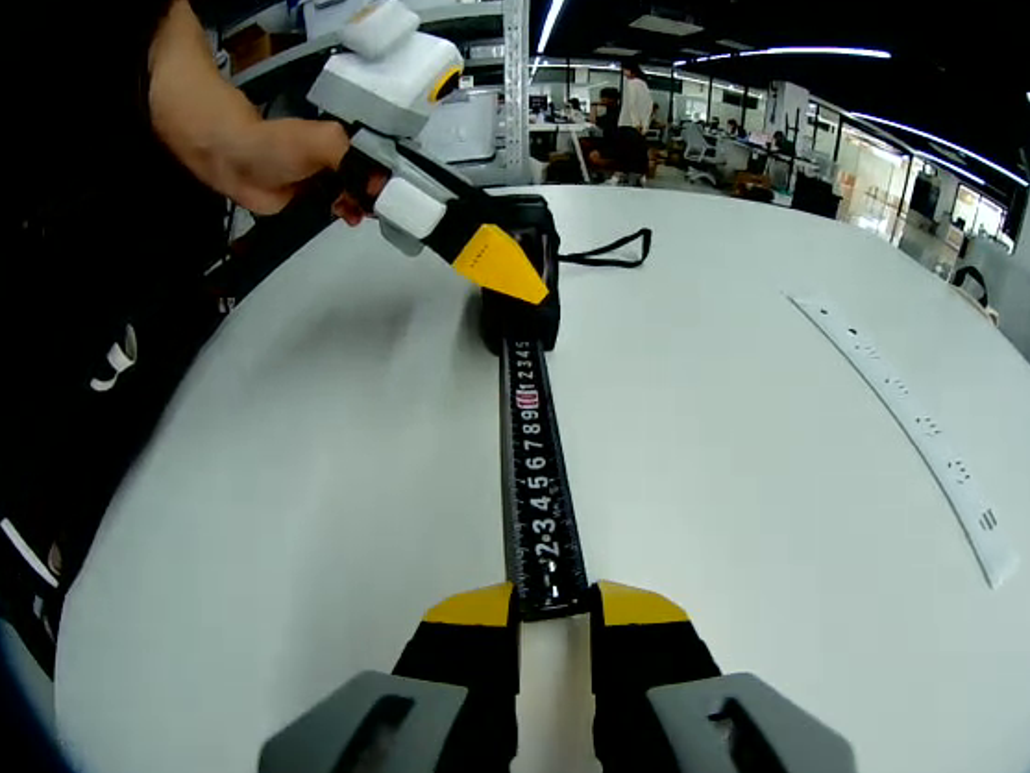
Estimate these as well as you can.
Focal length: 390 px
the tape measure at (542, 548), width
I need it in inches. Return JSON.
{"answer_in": 1.0}

